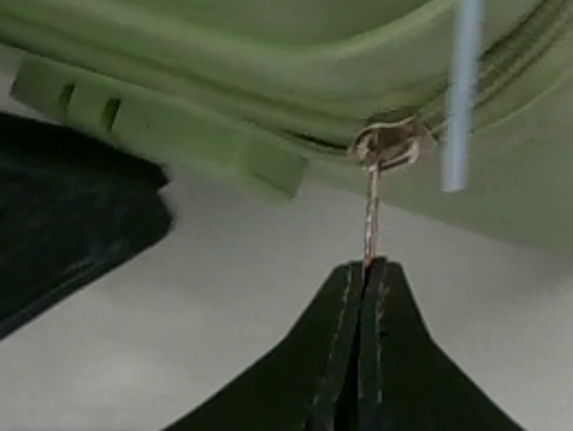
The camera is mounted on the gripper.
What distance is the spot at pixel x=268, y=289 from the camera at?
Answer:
about 29.1 centimeters
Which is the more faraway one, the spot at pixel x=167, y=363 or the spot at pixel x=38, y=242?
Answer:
the spot at pixel x=167, y=363
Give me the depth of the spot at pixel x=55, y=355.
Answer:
about 32.6 centimeters
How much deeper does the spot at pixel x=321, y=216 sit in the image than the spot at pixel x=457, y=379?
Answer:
about 19.5 centimeters
